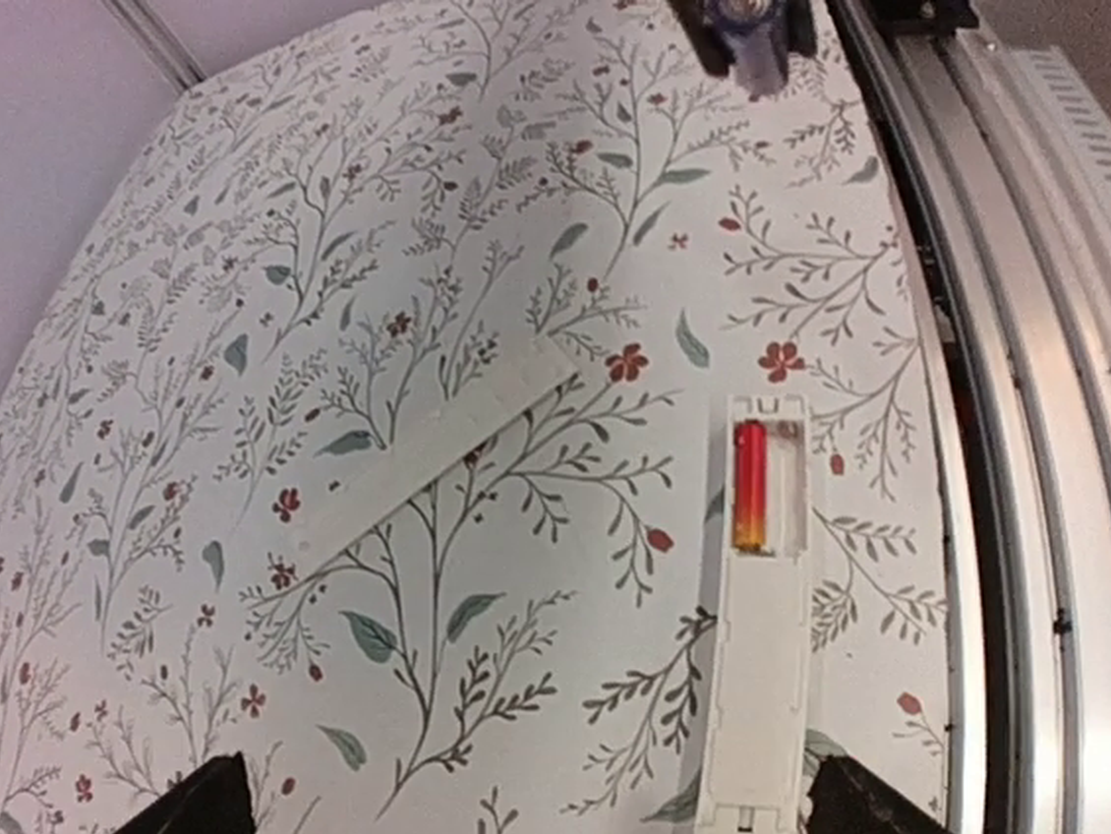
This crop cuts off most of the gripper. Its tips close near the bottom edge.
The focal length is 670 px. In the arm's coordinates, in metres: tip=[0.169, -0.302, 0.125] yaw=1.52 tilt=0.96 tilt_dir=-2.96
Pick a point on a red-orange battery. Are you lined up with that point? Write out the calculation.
Red-orange battery: at (752, 433)
Spot straight below the gripper: (654, 789)
Gap right in the picture ~ 0.043 m
Gap up in the picture ~ 0.111 m
Picture right, in the arm's axes = (cos(yaw), sin(yaw)) = (cos(1.52), sin(1.52)) = (0.051, 0.999)
Picture up, in the arm's axes = (-sin(yaw), cos(yaw)) = (-0.999, 0.051)
Move = gap right * picture right + gap up * picture up = 0.043 * (0.051, 0.999) + 0.111 * (-0.999, 0.051) = (-0.109, 0.049) m
Goal = tip + move = (0.169, -0.302) + (-0.109, 0.049) = (0.060, -0.253) m
Distance to move = sqrt((-0.109)**2 + 0.049**2) = 0.120 m
Lined up (within 0.02 m)? 0.120 >= 0.02, so no
